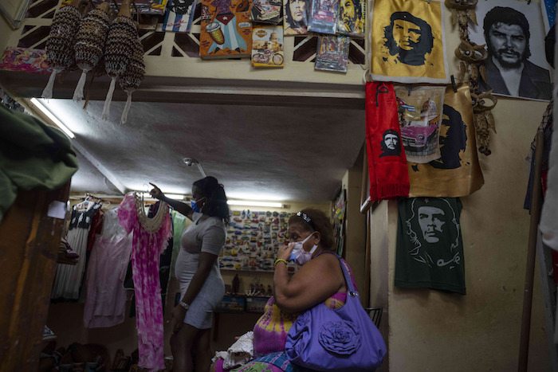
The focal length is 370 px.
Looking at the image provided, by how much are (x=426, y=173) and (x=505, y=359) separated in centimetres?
127

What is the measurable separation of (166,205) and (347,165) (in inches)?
93.0

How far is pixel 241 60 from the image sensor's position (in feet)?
9.21

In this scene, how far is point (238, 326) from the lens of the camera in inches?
242

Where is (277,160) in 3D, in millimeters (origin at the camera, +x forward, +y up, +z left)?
(4938, 340, 27)

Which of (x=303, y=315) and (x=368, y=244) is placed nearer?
(x=303, y=315)

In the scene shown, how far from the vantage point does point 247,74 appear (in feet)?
9.05

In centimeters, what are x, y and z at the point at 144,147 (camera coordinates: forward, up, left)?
(479, 49, 174)

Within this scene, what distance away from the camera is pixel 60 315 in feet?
19.7

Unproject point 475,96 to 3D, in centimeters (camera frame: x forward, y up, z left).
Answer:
(269, 65, -143)

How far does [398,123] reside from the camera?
2.62 metres

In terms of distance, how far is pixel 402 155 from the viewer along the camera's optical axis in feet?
8.34

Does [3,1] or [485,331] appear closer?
[485,331]

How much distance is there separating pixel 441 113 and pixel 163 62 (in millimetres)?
2066

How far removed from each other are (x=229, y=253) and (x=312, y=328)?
16.5 ft

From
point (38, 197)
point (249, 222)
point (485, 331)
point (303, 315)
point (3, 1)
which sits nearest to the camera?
point (38, 197)

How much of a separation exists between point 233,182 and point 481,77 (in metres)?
3.97

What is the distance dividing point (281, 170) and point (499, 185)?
3.10 m

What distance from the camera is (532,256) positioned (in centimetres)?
186

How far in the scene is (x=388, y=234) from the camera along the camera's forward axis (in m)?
2.51

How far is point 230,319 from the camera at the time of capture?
6191mm

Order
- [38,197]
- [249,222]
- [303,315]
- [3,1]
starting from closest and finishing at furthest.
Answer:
[38,197] → [303,315] → [3,1] → [249,222]

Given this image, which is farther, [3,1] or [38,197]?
[3,1]
